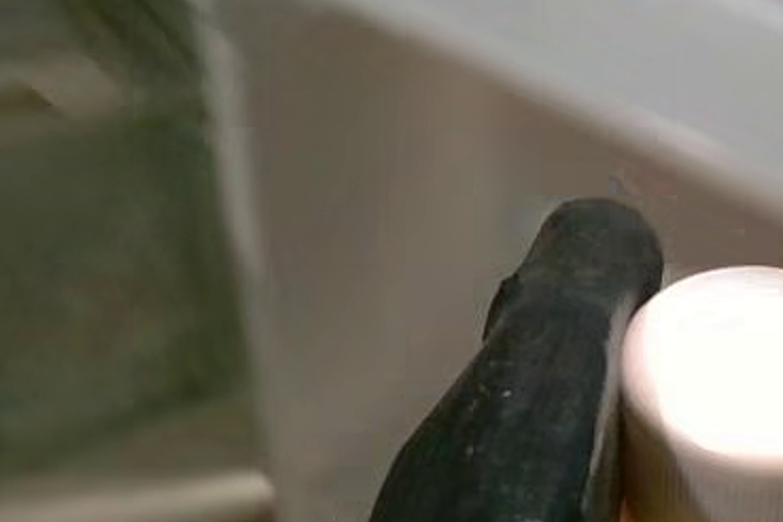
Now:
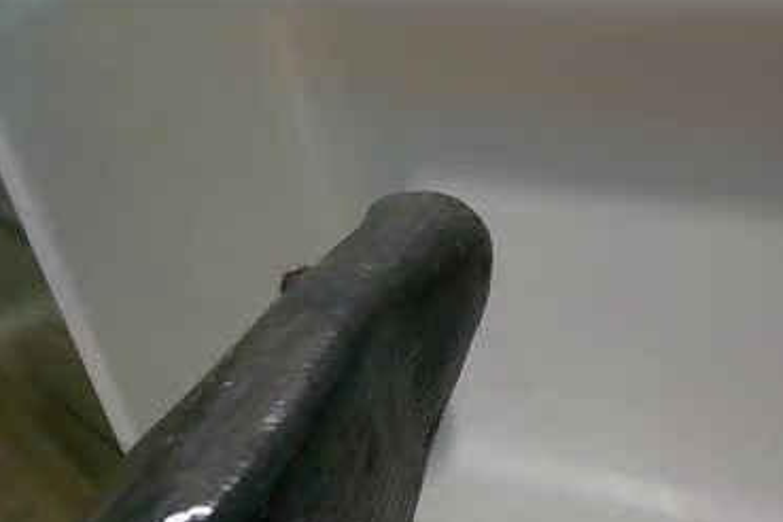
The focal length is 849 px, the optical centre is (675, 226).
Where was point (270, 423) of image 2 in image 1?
on the gripper
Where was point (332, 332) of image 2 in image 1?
on the gripper
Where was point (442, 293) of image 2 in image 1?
on the gripper
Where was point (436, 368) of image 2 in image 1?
on the gripper
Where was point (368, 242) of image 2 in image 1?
on the gripper
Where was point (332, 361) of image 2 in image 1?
on the gripper
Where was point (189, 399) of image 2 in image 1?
on the gripper
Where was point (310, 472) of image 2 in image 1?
on the gripper
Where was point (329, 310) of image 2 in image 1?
on the gripper
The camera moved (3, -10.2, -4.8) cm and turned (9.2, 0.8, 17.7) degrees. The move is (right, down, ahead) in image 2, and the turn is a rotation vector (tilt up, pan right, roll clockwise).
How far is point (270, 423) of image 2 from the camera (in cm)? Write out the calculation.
Match in image 1: it moves with the camera, so can't triangulate
Estimated depth ≈ 5.9 cm
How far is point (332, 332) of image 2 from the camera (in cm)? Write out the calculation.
Match in image 1: it moves with the camera, so can't triangulate
Estimated depth ≈ 6.7 cm
